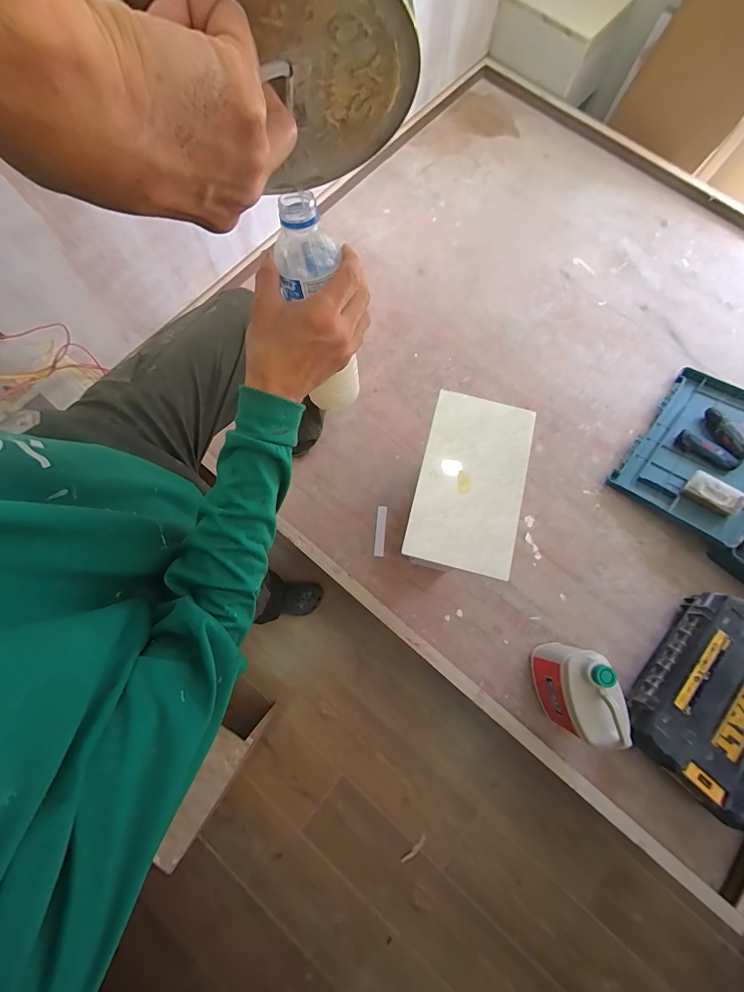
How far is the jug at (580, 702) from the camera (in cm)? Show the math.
Endpoints: (563, 645), (597, 747)
Real size ≈ 24.0 cm
Size in pixels = √((597 - 563)² + (747 - 645)²) = 108 px
Focal length ≈ 380 px
Depth = focal length × real size / size in pixels = 380 × 24.0 / 108 = 84.4 cm
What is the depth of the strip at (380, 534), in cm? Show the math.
Endpoints: (382, 506), (378, 557)
Real size ≈ 14.0 cm
Size in pixels = √((382 - 378)² + (557 - 506)²) = 51 px
Depth = focal length × real size / size in pixels = 380 × 14.0 / 51 = 104.3 cm
